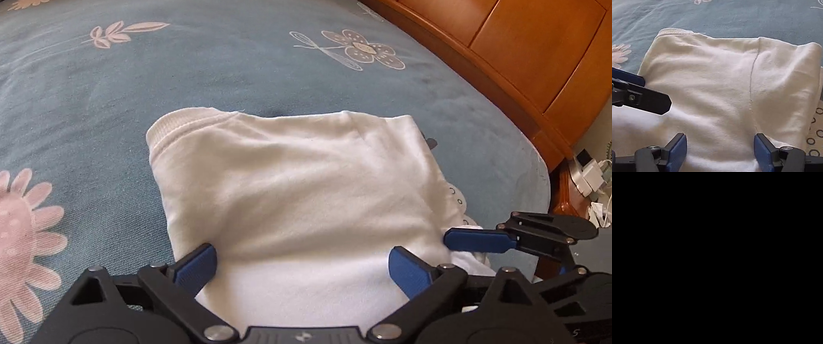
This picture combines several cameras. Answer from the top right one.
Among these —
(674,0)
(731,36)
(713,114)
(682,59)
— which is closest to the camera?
(713,114)

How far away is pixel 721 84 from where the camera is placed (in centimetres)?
20.5

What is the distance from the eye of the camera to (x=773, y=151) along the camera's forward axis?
101 millimetres

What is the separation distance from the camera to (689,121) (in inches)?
7.09

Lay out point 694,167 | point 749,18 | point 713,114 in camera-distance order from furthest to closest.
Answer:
point 749,18 > point 713,114 > point 694,167

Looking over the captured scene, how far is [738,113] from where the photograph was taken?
17.4 cm

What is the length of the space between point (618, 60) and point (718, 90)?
0.246 metres

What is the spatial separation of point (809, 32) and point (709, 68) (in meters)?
0.179

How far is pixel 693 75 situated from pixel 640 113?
0.222ft

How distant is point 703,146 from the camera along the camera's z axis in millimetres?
161

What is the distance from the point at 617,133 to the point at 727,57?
141 mm

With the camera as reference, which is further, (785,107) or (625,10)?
(625,10)

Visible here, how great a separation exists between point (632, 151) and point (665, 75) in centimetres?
10.2

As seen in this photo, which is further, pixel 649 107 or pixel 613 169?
pixel 649 107

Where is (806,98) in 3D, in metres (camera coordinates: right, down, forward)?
(0.076, 0.010, 0.173)

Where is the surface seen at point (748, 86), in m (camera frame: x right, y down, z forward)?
(0.028, 0.000, 0.195)

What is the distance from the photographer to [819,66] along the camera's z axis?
0.200 m

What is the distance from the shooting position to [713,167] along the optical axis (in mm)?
147

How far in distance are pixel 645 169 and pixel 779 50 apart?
19.2 centimetres

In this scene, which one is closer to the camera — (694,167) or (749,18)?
(694,167)

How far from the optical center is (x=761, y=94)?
0.182m

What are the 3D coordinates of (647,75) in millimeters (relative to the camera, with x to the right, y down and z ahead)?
(-86, -13, 255)

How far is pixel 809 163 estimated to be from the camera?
83mm
